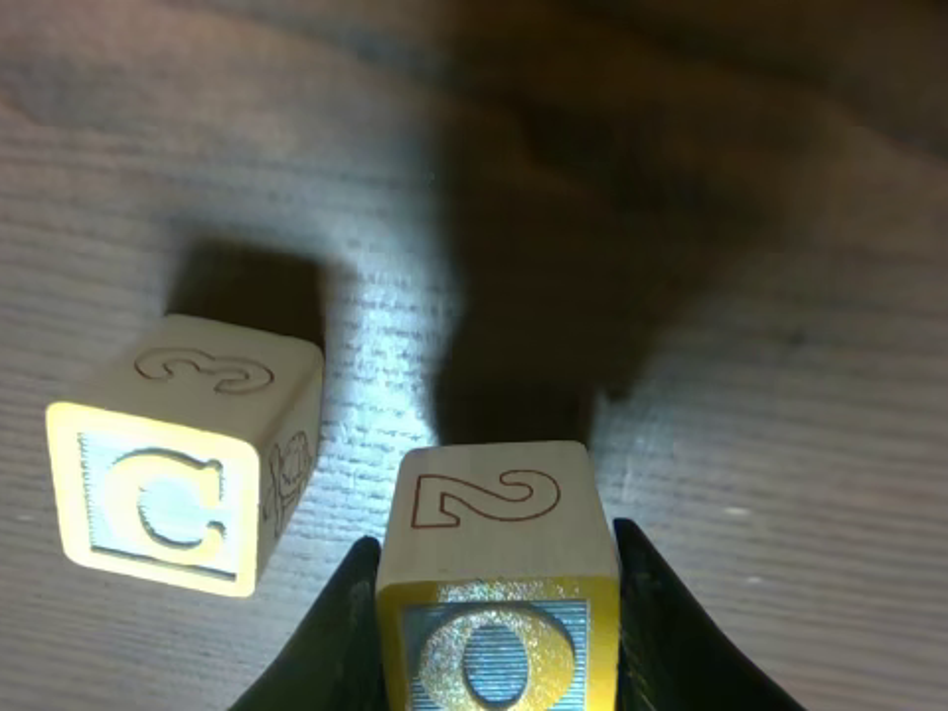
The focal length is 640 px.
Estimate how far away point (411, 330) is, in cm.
10.8
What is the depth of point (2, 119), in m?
0.10
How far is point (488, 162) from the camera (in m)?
0.10
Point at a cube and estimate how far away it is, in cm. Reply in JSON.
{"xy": [182, 433], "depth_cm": 8.5}
